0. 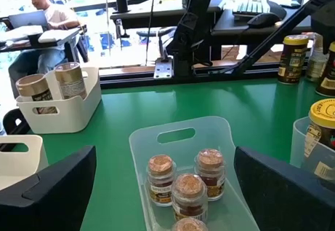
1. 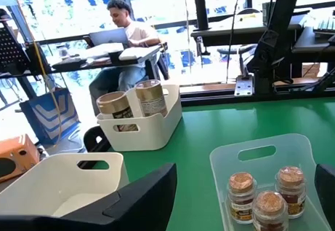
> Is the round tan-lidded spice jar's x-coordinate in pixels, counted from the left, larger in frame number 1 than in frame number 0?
yes
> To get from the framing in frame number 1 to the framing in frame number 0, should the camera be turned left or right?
right
